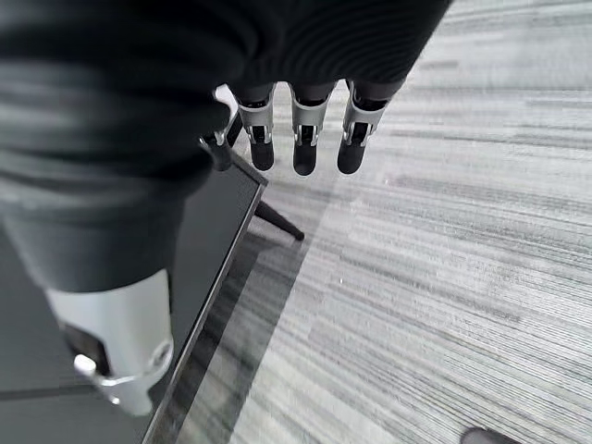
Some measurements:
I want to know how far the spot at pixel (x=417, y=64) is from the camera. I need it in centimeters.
Somewhere near 70.7 centimeters.
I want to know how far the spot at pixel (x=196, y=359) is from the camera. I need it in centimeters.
Somewhere near 75.0 centimeters.
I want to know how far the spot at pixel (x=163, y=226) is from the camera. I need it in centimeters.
Somewhere near 6.4 centimeters.
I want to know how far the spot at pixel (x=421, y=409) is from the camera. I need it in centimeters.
Somewhere near 48.6 centimeters.
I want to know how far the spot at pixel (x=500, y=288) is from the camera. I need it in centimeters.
Somewhere near 49.1 centimeters.
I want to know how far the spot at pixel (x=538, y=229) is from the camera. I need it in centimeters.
Somewhere near 49.0 centimeters.
